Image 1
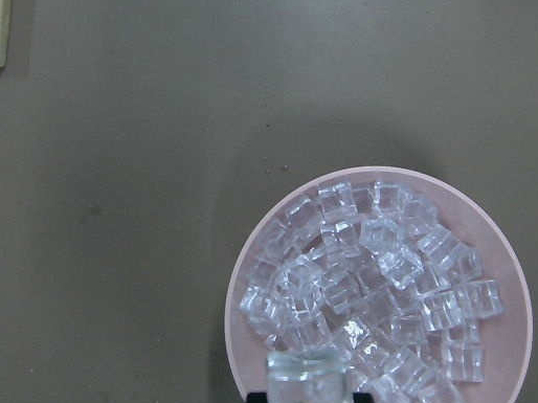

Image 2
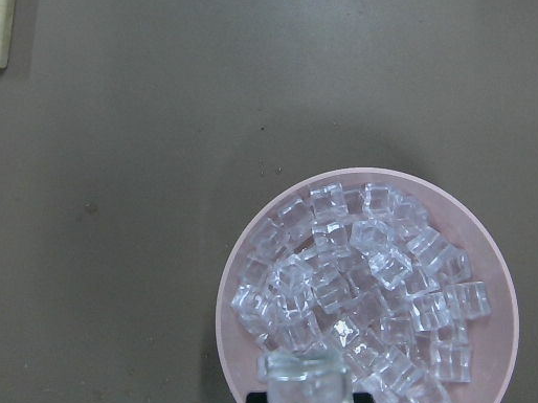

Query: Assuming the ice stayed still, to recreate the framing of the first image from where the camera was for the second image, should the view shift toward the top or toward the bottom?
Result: toward the bottom
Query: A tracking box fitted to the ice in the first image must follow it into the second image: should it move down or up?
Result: down
